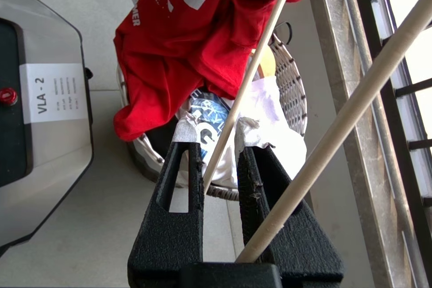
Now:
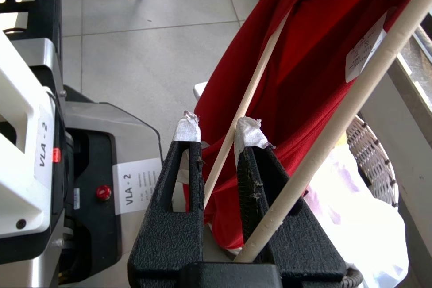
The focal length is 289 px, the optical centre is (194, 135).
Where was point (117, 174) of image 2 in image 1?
[26, 76]
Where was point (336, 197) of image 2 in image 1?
[259, 124]
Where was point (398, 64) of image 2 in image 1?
[324, 8]
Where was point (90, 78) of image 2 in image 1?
out of view
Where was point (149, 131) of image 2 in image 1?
[68, 29]
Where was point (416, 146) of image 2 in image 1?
[320, 87]
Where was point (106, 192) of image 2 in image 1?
[12, 96]
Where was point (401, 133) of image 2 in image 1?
[310, 74]
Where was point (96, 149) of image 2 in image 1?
out of view
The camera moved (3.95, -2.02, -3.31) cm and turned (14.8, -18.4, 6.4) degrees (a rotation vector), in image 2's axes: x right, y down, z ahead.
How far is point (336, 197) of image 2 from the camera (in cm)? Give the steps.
Match in image 1: (259, 124)
Lens distortion: small
Without the rotation = (259, 124) rotated by (-14.8, 18.4, -6.4) degrees = (374, 190)
Disparity in x = 374 - 336 = 38 px
Pixels from centre = 374 - 194 = 180 px
Depth = (focal length * move right - pixels from centre * move ahead) / disparity = (289 * 3.95 - 180 * (-3.31)) / 38 = (1141.55 - (-595.8)) / 38 = 1737.35 / 38 = 45.7 cm
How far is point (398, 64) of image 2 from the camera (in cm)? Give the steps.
Match in image 1: (324, 8)
Lens distortion: small
Without the rotation = (324, 8) rotated by (-14.8, 18.4, -6.4) degrees = (425, 53)
Disparity in x = 425 - 398 = 27 px
Pixels from centre = 425 - 194 = 231 px
Depth = (focal length * move right - pixels from centre * move ahead) / disparity = (289 * 3.95 - 231 * (-3.31)) / 27 = (1141.55 - (-764.61)) / 27 = 1906.16 / 27 = 70.6 cm
